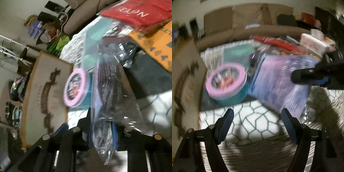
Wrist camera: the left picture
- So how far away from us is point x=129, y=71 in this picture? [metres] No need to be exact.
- 0.19 metres
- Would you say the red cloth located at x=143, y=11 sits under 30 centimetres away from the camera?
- yes
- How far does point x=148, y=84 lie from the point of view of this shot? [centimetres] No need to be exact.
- 15 centimetres
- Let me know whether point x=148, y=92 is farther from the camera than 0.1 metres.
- yes
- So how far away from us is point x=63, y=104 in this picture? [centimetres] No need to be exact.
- 34 centimetres
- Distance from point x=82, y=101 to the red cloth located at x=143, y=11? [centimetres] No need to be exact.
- 25 centimetres
